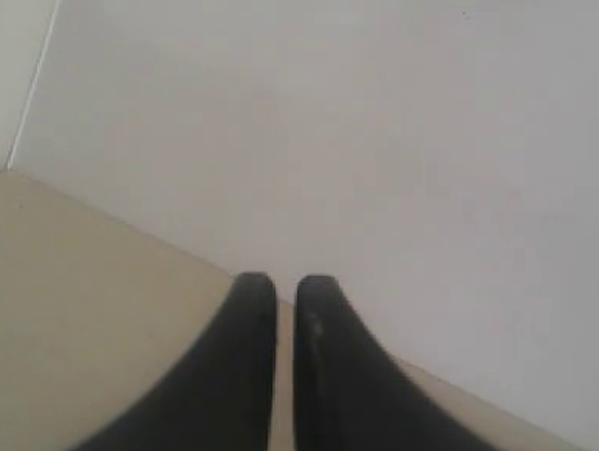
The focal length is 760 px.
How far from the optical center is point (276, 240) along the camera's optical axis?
2.155 feet

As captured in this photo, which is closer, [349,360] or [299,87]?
[349,360]

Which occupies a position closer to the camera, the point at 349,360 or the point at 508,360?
the point at 349,360

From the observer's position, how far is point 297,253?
0.656 m

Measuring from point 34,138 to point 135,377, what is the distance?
27.0cm

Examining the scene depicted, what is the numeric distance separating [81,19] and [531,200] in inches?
15.35

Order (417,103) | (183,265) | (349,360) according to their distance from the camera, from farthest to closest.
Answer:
1. (183,265)
2. (417,103)
3. (349,360)

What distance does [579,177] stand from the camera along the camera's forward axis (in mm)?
562

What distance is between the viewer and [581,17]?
1.703ft

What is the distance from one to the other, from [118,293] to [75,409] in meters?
0.146

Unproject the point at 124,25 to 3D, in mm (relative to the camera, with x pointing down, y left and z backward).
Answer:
(-163, 143, -613)

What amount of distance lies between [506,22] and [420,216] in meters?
0.165

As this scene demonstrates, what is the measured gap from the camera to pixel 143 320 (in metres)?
0.588

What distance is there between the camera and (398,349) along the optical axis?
665mm

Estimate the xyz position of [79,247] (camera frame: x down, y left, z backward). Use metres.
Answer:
(0.018, 0.186, -0.650)

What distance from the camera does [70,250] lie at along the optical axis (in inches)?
25.15

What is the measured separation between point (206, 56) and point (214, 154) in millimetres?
83

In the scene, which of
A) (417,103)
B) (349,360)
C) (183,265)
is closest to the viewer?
(349,360)

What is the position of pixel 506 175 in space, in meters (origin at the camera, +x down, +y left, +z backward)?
(-0.038, -0.157, -0.577)

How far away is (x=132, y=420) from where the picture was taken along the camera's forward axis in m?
0.078

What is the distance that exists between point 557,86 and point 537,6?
0.192 ft

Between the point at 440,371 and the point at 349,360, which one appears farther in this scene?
the point at 440,371

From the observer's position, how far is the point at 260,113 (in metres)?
0.612
